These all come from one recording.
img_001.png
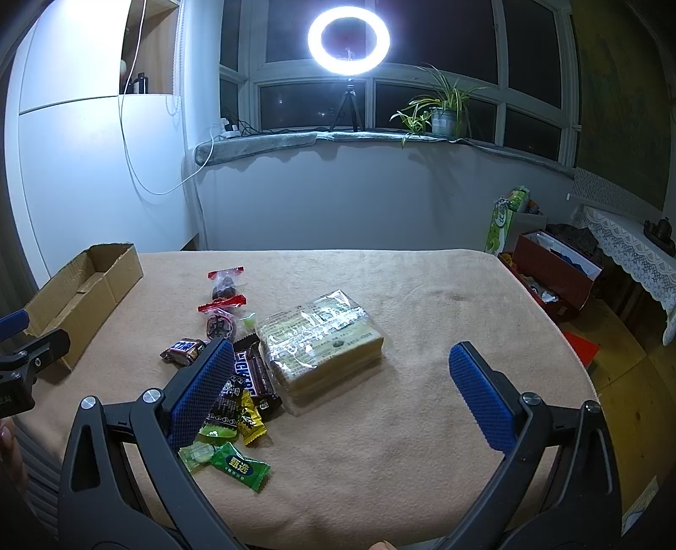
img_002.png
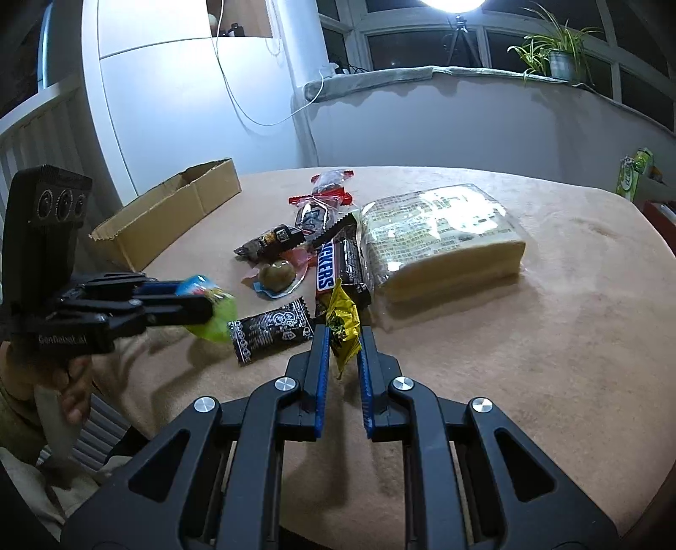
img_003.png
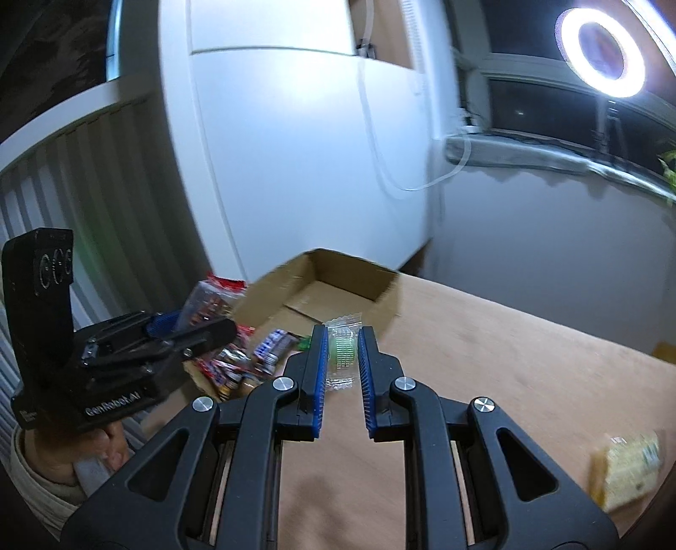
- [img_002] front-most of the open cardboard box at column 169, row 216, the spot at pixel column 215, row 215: the open cardboard box at column 169, row 216
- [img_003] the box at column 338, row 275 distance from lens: 39.9 centimetres
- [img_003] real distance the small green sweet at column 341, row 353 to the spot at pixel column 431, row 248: 77.5 centimetres
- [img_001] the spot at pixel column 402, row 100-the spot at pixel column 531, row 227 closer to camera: the spot at pixel column 531, row 227
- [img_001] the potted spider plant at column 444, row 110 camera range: 65.1 centimetres
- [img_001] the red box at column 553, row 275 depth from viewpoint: 58.6 centimetres
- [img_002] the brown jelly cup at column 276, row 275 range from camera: 18.5 centimetres
